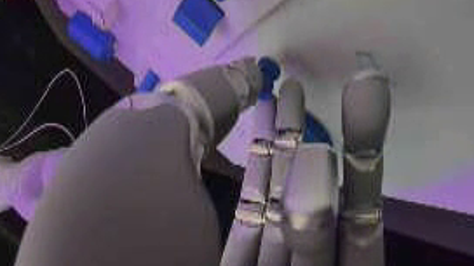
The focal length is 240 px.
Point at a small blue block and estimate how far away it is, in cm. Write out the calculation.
Location: (197, 14)
Edge pixels: (182, 1), (213, 29)
Size in the image = √((213 - 182)² + (29 - 1)²) = 42 px
Actual size ≈ 2.0 cm
Depth = focal length · actual size / size in the image = 240 · 2.0 / 42 = 11.4 cm
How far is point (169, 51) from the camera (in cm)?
21.6
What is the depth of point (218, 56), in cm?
16.9
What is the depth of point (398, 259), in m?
0.218
